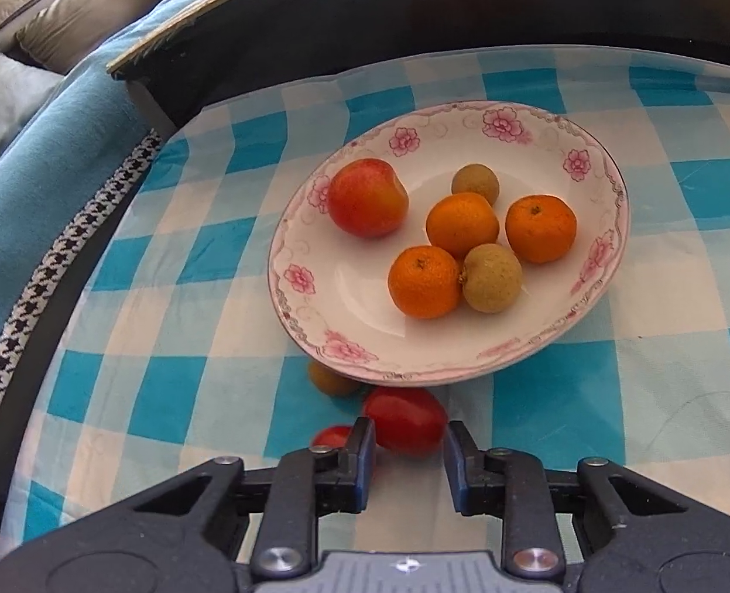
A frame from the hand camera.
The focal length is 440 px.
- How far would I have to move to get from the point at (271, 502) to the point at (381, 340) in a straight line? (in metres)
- 0.133 m
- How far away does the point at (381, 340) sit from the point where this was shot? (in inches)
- 8.0 in
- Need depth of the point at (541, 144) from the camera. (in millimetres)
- 221 mm
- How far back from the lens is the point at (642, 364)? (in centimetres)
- 15.5 cm
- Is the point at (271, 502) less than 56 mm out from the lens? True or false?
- false
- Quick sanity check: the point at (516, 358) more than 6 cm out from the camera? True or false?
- true
